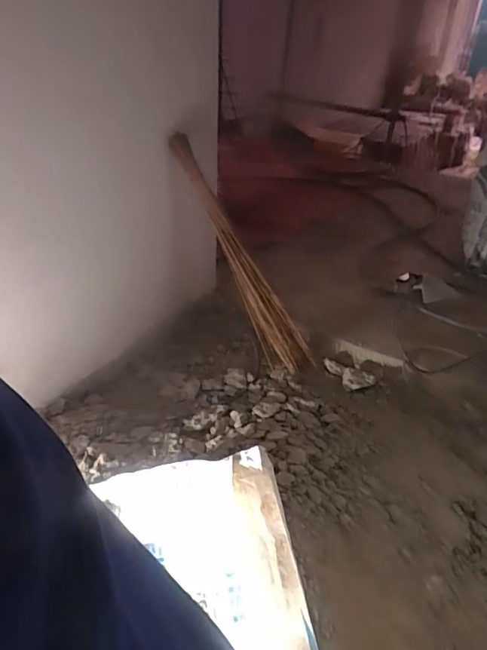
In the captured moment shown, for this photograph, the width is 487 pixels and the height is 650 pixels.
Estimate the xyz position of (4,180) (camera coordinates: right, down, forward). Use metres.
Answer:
(-0.421, -0.254, 0.832)

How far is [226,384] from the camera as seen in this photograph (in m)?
1.27

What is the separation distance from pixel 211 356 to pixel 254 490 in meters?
0.61

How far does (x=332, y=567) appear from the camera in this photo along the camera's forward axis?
2.764ft

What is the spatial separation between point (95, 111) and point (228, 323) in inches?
34.91

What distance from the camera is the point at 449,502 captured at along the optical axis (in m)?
1.01

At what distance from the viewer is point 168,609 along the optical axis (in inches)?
8.86

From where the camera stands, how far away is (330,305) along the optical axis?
5.495 feet

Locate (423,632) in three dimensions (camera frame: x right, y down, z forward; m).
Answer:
(0.298, 0.510, 0.785)

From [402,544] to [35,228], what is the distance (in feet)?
3.07

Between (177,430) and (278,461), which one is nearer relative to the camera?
(278,461)

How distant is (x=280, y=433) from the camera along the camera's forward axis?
1.08 m

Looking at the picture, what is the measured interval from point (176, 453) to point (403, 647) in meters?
0.54

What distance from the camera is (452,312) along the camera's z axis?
5.386 feet

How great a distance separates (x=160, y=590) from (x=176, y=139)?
1.10 m

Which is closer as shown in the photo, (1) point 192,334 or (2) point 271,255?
(1) point 192,334

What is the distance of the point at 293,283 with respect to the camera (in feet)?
5.62

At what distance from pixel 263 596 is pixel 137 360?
789 millimetres

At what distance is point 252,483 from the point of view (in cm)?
84.1

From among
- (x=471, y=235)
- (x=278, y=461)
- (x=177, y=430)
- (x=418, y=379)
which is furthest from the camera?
(x=471, y=235)

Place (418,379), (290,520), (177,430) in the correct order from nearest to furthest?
(290,520), (177,430), (418,379)

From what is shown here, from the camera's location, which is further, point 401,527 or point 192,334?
point 192,334

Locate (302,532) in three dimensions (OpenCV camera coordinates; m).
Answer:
(0.109, 0.383, 0.873)
